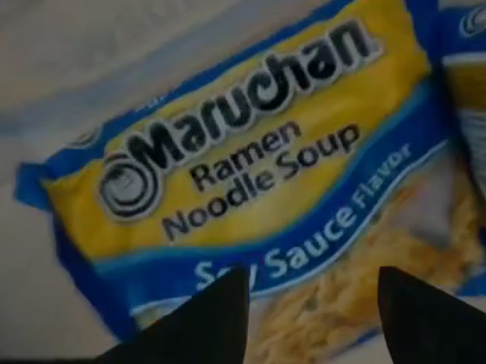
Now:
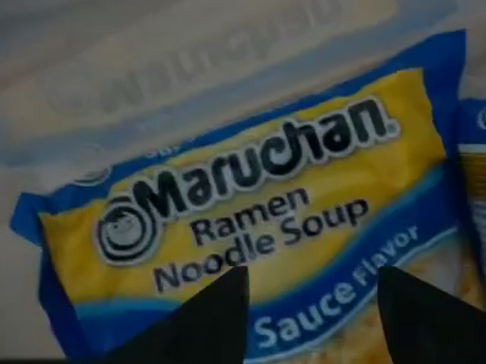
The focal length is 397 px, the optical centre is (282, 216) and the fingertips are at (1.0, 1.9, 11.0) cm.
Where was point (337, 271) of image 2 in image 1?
[336, 198]
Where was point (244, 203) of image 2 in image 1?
[239, 143]
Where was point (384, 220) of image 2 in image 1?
[376, 142]
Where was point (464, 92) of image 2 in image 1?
[444, 0]
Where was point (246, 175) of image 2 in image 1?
[236, 115]
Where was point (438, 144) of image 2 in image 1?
[423, 59]
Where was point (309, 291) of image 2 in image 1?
[312, 220]
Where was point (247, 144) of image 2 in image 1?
[232, 84]
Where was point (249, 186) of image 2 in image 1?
[241, 126]
